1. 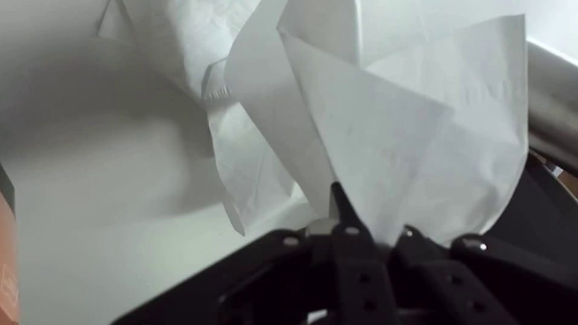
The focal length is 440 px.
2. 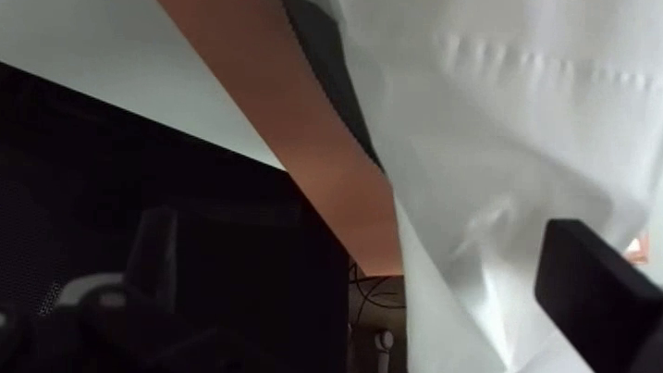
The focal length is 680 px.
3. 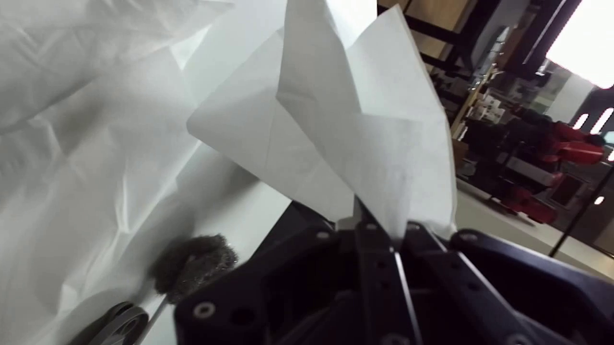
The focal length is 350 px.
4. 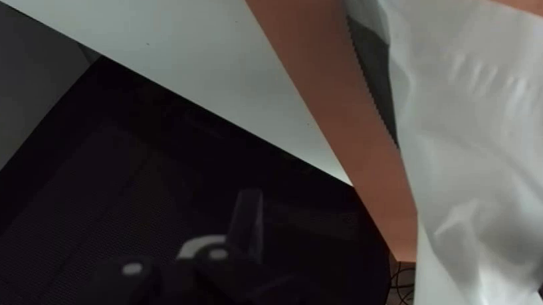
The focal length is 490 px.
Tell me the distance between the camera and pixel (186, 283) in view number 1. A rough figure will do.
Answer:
roughly 101mm
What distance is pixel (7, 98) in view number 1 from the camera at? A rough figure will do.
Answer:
roughly 281mm
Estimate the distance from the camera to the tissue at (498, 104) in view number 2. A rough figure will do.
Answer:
roughly 160mm
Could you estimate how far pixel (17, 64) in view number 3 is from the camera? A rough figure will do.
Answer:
roughly 202mm
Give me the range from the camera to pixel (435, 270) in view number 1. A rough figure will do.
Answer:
roughly 103mm
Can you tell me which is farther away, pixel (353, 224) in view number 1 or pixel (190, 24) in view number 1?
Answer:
pixel (190, 24) in view number 1
